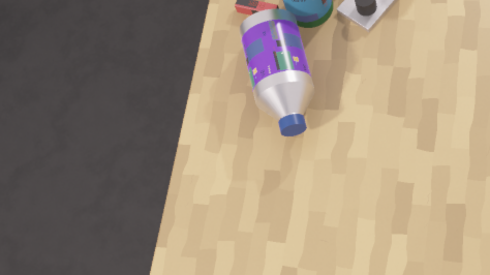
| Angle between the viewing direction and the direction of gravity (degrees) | 27° |
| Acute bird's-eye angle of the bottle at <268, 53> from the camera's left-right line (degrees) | 78° |
